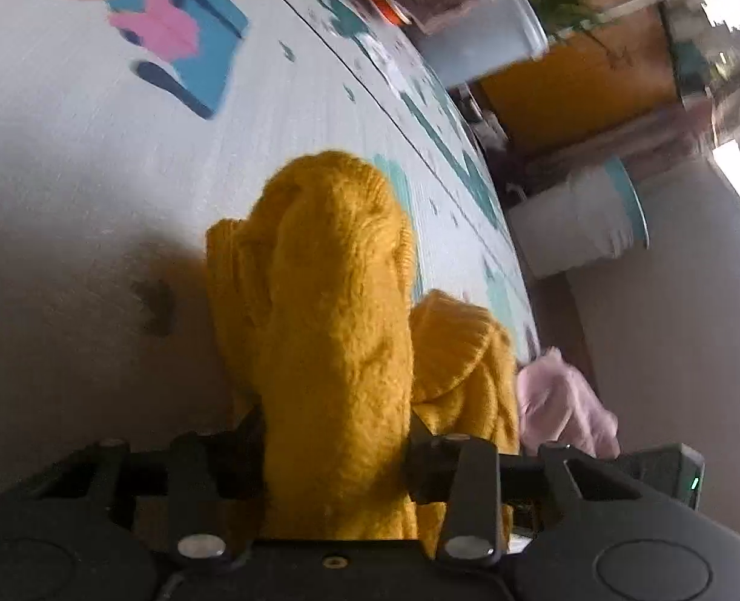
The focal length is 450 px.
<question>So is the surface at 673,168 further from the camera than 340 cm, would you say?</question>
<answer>Nope</answer>
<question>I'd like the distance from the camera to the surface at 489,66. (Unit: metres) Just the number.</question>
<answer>1.181</answer>
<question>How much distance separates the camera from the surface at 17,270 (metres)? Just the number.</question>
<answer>0.115</answer>
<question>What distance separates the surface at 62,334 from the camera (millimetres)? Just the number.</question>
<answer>124</answer>
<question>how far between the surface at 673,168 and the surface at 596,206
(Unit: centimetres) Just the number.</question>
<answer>67.6</answer>
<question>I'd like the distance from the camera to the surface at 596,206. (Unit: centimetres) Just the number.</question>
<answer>130.4</answer>
